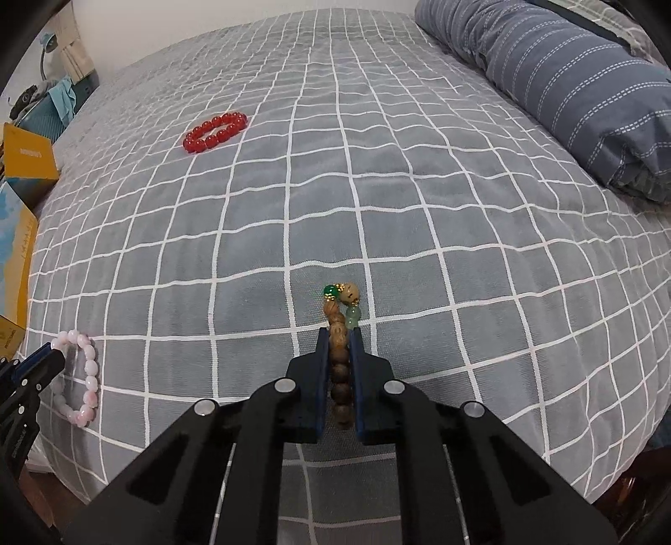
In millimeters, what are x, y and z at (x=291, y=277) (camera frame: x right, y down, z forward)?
(-29, 3, 146)

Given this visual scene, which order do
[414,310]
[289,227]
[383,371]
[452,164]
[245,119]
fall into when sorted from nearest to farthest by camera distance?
[383,371], [414,310], [289,227], [452,164], [245,119]

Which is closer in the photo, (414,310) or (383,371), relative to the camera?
(383,371)

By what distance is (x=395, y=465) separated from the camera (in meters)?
0.10

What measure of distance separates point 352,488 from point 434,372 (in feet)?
0.24

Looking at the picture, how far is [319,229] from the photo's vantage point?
0.527 feet

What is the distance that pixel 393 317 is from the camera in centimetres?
13.7

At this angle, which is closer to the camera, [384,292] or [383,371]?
[383,371]

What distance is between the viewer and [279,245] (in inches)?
6.14

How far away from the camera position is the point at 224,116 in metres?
0.24

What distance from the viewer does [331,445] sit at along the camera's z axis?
10.3 centimetres

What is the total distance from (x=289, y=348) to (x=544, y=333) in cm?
15.7

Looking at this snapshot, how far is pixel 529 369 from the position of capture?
4.54 inches

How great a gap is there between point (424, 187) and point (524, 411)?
166 millimetres

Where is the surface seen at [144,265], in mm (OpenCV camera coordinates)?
(-146, -6, 149)

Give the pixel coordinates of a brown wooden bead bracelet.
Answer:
[340, 323]

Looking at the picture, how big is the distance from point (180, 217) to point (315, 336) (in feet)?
0.46

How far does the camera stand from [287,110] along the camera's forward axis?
0.25 metres
